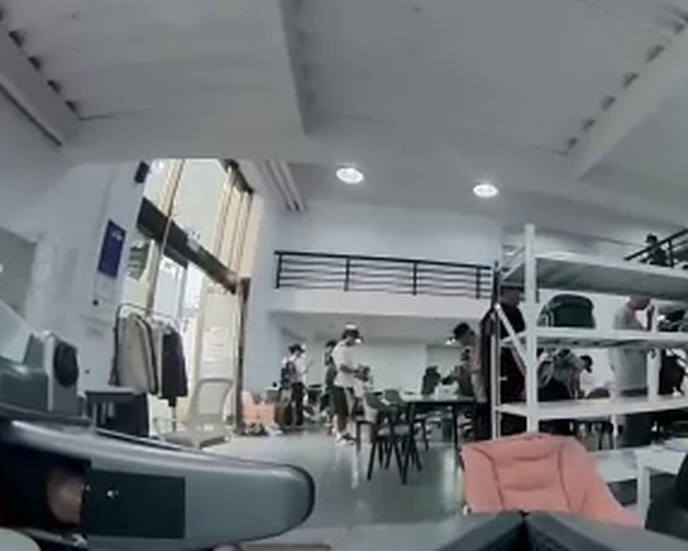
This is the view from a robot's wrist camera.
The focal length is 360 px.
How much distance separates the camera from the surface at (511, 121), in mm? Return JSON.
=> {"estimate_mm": 2214}
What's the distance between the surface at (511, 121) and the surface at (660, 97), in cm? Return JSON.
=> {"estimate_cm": 99.9}
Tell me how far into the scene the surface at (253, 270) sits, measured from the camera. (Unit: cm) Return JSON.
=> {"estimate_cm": 690.3}
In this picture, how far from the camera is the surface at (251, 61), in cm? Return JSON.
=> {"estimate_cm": 221.2}
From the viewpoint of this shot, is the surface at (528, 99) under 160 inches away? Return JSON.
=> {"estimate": true}
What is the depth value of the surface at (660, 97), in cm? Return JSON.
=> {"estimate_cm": 133.7}
